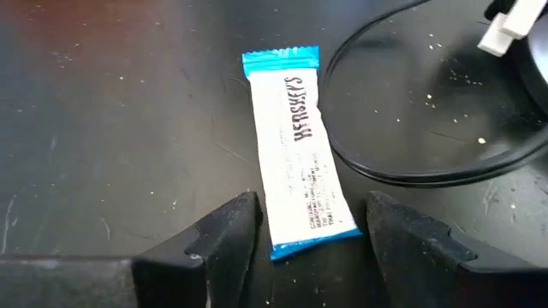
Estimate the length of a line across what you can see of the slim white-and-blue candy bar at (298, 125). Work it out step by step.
Actual span ≈ 7.9 cm
Edges: (287, 48), (315, 244)
Apparent span = √((315 - 287)² + (244 - 48)²) = 198 px
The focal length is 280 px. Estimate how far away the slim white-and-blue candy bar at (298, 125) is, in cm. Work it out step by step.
Depth = focal length × actual span / apparent span = 280 × 7.9 / 198 = 11.2 cm
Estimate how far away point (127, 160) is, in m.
0.114
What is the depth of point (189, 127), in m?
0.119
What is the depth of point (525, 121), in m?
0.123
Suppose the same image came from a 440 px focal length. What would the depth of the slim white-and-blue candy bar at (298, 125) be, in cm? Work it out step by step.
Depth = focal length × actual span / apparent span = 440 × 7.9 / 198 = 17.6 cm
